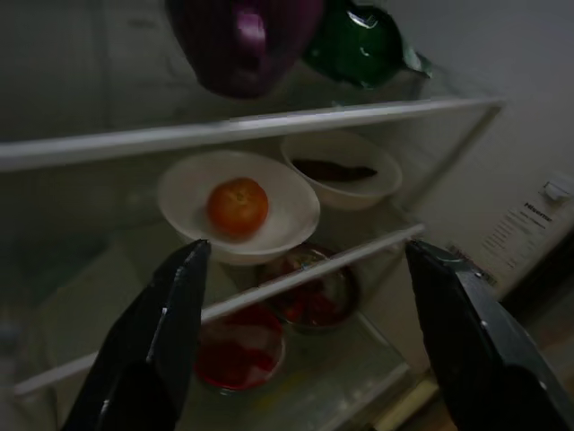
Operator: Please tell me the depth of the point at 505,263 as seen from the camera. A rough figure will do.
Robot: The point at 505,263 sits about 15 in away.
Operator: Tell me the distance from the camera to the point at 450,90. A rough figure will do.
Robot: 15 in from the camera.
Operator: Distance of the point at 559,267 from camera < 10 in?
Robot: No
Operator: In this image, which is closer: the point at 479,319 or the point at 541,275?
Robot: Pretty sure it's the point at 479,319.
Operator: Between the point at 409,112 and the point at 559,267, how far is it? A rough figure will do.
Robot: Best guess: 9 in.
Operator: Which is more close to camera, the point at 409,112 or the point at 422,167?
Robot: the point at 409,112
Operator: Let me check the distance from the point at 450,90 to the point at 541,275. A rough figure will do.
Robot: About 8 in, straight-line.
